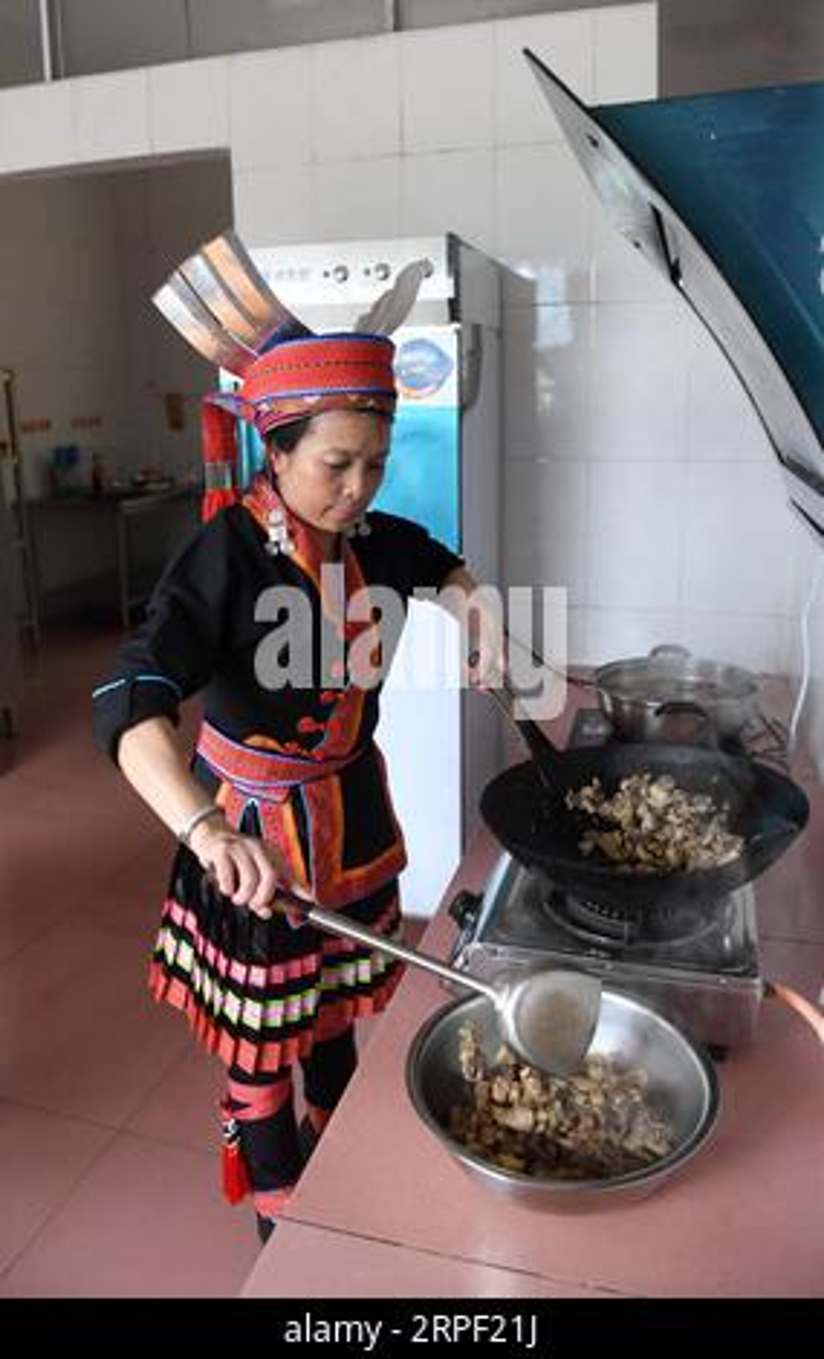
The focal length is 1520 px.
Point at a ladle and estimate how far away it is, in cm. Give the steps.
Position in the image: (516, 999)
Endpoints: (290, 903), (591, 1036)
Apparent size = √((591 − 290)² + (1036 − 903)²) = 329 px
Real size ≈ 36.9 cm
Distance from the camera = focal length × real size / apparent size = 1520 × 36.9 / 329 = 170.5 cm
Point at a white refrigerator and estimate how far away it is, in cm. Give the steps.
Position in the image: (438, 501)
Endpoints: (403, 241), (432, 912)
Apparent size = √((432 − 403)² + (912 − 241)²) = 672 px
Real size ≈ 163.2 cm
Distance from the camera = focal length × real size / apparent size = 1520 × 163.2 / 672 = 369.1 cm
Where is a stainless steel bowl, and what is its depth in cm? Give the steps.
Position in the image: (611, 1042)
Endpoints: (409, 1088), (718, 1108)
Apparent size = √((718 − 409)² + (1108 − 1088)²) = 310 px
Real size ≈ 34.9 cm
Distance from the camera = focal length × real size / apparent size = 1520 × 34.9 / 310 = 171.1 cm
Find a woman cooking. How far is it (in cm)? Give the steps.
Position in the image: (279, 747)
Endpoints: (261, 1233), (305, 331)
Apparent size = √((305 − 261)² + (1233 − 331)²) = 903 px
Real size ≈ 130.0 cm
Distance from the camera = focal length × real size / apparent size = 1520 × 130.0 / 903 = 218.8 cm
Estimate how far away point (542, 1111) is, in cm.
168.5
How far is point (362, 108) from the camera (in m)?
4.02
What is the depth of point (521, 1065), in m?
1.74
